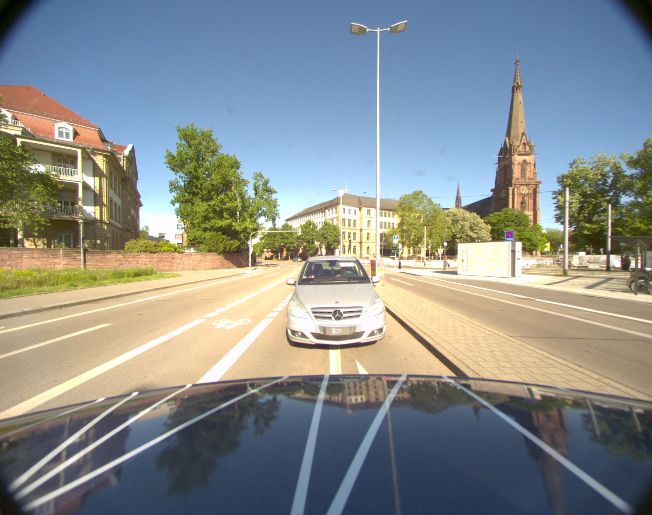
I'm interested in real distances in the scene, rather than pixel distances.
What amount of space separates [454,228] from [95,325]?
71394 millimetres

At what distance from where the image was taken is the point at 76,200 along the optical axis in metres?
28.5

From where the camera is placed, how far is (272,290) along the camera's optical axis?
12345 mm

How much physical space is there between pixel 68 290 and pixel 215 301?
803 centimetres

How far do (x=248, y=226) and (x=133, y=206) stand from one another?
3345 cm

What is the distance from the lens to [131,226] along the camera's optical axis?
142ft

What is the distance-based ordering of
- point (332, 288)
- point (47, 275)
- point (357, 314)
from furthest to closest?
point (47, 275), point (332, 288), point (357, 314)

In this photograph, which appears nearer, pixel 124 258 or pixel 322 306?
pixel 322 306

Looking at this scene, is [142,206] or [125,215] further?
[142,206]

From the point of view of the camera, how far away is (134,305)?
892 cm

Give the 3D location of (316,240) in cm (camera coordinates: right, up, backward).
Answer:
(-328, 612, -7100)

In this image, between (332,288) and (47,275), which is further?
(47,275)

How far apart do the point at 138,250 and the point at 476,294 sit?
28753 mm

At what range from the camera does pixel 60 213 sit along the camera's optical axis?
2776 centimetres

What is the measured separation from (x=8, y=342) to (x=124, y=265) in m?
21.4

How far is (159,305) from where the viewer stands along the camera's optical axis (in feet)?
29.4

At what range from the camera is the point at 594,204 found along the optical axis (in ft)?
130

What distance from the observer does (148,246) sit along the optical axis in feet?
77.5

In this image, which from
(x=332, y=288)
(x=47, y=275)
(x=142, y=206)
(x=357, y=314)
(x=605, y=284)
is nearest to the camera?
(x=357, y=314)

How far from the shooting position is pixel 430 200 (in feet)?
209

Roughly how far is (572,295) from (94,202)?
1810 inches

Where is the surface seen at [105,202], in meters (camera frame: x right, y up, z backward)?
(-29.04, 7.51, -29.94)

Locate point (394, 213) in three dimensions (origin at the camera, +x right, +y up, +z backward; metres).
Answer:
(20.80, 14.37, -70.84)
